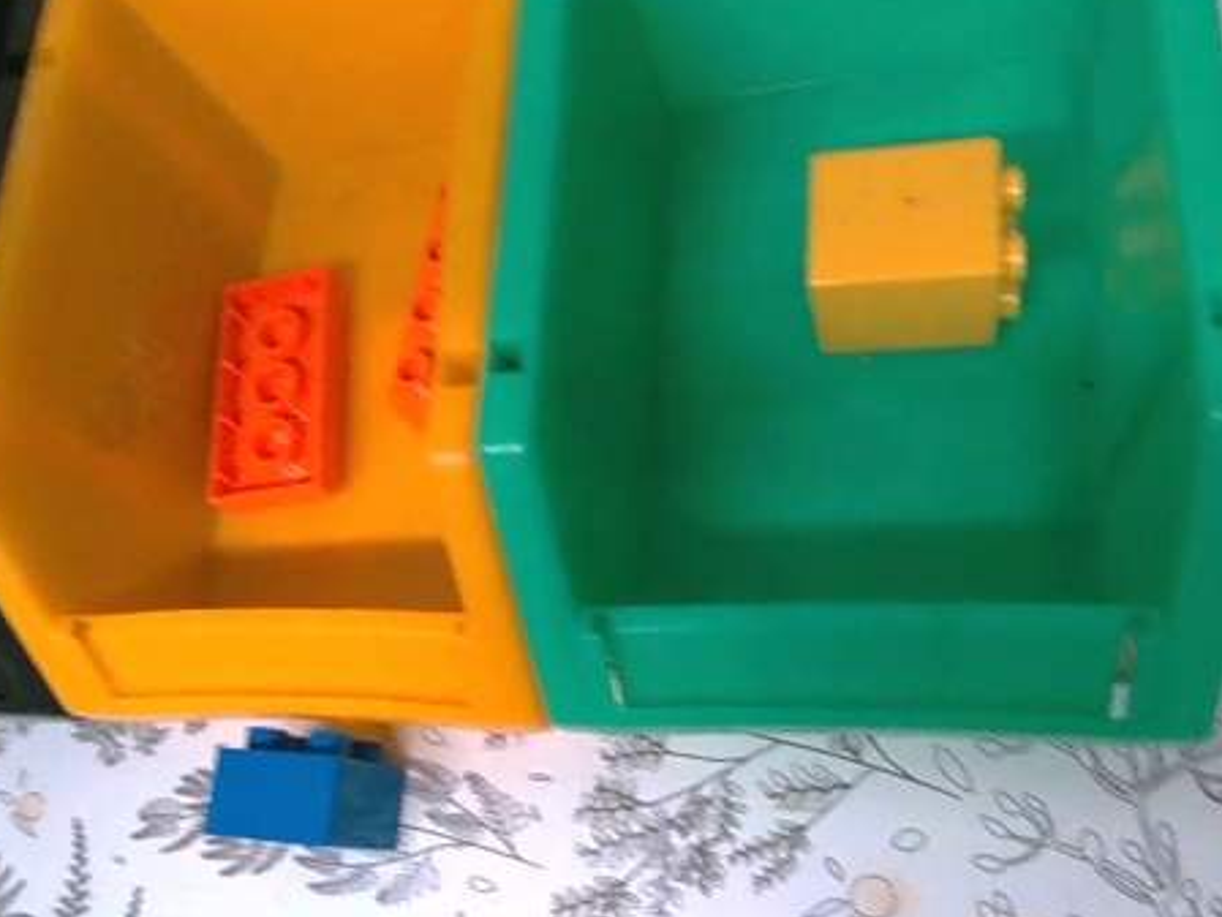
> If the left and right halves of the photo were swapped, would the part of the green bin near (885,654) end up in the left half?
Yes
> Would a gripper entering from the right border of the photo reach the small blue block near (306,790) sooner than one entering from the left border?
No
